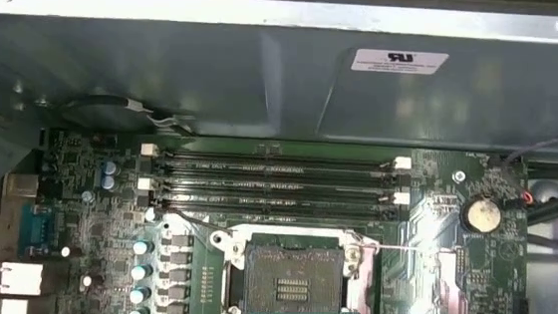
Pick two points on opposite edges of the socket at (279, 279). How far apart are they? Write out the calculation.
True size ≈ 5.9 cm
Edge pixels: (245, 278), (343, 281)
Size in the image = sqrt((343 - 245)^2 + (281 - 278)^2) = 98 px
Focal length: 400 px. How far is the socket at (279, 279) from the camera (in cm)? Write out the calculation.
Depth = focal length * true size / size in the image = 400 * 5.9 / 98 = 24.1 cm
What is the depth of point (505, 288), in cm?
24.1
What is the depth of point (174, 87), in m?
0.176
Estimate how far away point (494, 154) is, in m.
0.245
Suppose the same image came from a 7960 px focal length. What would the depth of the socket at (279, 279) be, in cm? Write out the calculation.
Depth = focal length * true size / size in the image = 7960 * 5.9 / 98 = 479.2 cm
